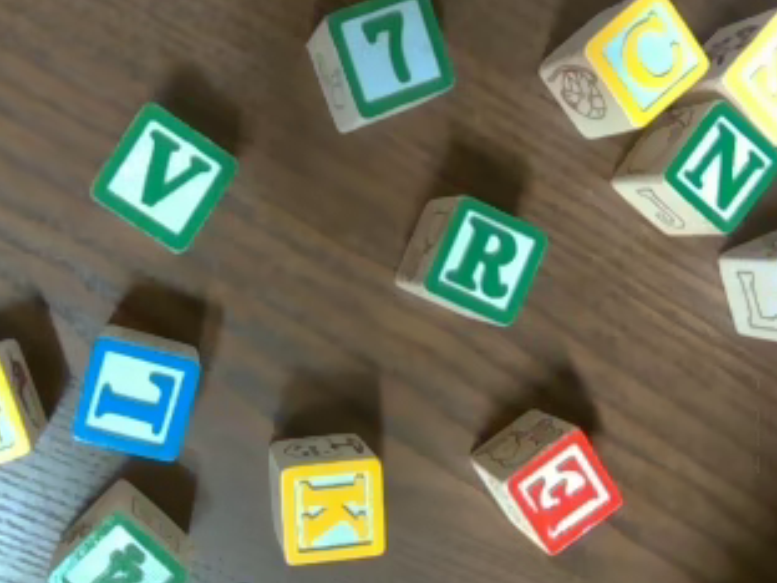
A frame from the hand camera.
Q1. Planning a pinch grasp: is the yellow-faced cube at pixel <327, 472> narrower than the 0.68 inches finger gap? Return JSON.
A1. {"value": false}

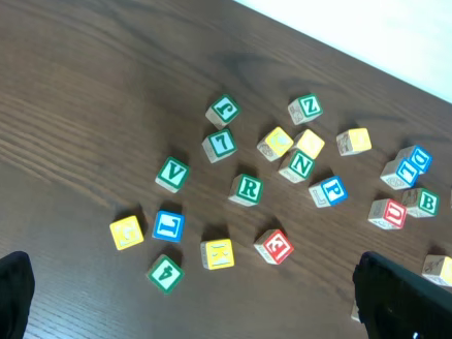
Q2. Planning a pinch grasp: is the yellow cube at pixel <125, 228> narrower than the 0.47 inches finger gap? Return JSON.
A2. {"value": false}

